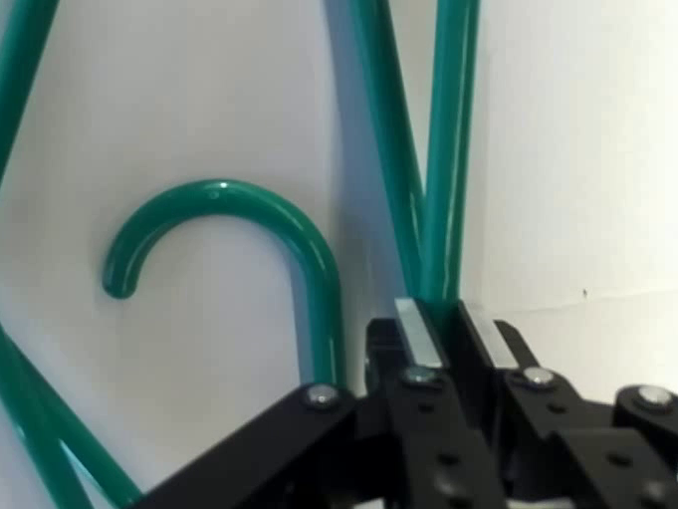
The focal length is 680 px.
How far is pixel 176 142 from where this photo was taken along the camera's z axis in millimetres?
170

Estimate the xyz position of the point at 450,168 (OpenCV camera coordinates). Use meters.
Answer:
(0.026, -0.020, 0.162)

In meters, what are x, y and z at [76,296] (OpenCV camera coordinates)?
(-0.069, 0.011, 0.176)

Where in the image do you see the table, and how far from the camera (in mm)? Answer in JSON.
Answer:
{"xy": [624, 153], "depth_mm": 180}

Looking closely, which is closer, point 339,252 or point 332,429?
point 332,429

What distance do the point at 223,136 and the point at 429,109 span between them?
0.052m

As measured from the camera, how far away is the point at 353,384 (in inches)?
7.44

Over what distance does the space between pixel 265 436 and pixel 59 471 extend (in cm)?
9.6

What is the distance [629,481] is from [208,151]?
120 millimetres

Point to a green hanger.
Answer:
[456,85]

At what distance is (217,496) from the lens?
0.312ft

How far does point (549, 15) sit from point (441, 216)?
0.186ft

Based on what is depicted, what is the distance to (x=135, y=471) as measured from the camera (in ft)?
0.625

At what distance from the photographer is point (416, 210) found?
0.171m

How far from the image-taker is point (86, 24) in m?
0.161

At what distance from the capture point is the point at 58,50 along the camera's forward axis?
6.36 inches

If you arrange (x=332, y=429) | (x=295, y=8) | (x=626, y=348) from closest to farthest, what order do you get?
1. (x=332, y=429)
2. (x=295, y=8)
3. (x=626, y=348)

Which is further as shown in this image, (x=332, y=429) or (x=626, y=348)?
(x=626, y=348)

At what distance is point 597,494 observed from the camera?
0.090 m
